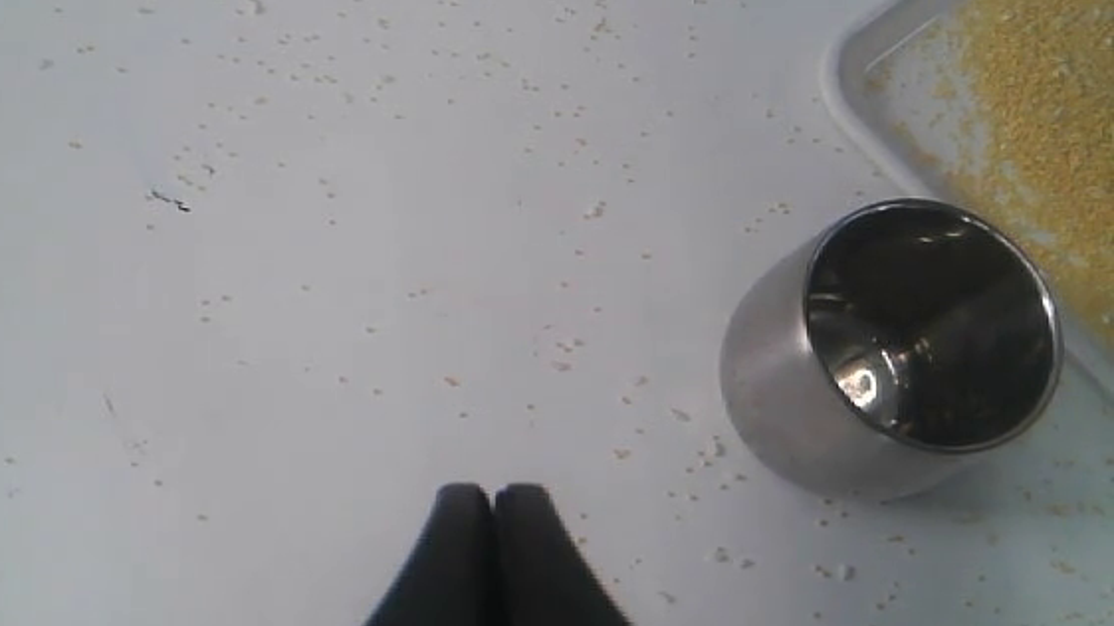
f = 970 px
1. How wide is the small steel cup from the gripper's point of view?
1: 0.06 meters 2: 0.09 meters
2
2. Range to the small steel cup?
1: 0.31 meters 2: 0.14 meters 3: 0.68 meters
1
